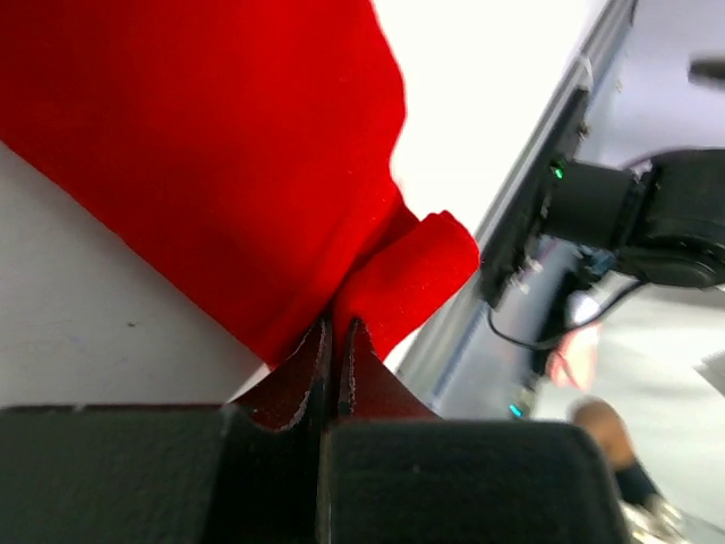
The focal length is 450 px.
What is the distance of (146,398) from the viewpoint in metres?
0.108

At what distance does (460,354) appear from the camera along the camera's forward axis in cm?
32.4

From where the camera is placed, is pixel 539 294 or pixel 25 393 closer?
pixel 25 393

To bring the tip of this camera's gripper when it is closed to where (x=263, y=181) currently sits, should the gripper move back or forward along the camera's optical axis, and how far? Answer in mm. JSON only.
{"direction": "back", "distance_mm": 40}

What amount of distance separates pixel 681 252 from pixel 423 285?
22.2 cm

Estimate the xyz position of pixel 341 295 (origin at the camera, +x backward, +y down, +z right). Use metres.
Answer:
(-0.140, 0.006, -0.006)

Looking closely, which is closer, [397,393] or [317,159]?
[397,393]

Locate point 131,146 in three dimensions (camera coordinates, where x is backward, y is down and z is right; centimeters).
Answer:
(-8.3, -2.4, -4.3)

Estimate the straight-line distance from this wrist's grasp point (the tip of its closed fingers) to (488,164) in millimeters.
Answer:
159

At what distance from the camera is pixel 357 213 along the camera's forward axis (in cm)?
13.7

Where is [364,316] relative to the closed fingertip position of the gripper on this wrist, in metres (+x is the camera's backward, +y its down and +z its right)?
(0.008, -0.004, 0.007)

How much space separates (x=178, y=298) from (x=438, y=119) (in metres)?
0.134

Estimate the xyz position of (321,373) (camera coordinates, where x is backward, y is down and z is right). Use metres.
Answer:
(-0.096, 0.021, -0.009)

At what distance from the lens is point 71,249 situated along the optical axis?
0.271 ft

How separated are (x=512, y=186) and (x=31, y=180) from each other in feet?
0.945

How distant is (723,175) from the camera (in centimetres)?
26.9

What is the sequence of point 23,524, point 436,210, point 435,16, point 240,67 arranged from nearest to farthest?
point 23,524 < point 240,67 < point 435,16 < point 436,210

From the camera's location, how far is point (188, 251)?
0.101 m

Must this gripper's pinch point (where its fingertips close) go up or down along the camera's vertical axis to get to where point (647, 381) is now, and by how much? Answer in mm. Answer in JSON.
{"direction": "down", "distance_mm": 190}

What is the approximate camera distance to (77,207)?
81mm

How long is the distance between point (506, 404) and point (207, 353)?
61.6cm

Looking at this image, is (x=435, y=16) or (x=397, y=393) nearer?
(x=397, y=393)

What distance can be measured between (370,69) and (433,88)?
2.21 inches

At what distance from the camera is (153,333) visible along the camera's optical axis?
0.342 ft

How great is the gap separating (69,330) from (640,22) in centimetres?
60.8

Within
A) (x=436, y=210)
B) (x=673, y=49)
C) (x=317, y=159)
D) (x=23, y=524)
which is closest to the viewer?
(x=23, y=524)

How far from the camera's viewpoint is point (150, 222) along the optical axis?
3.62 inches
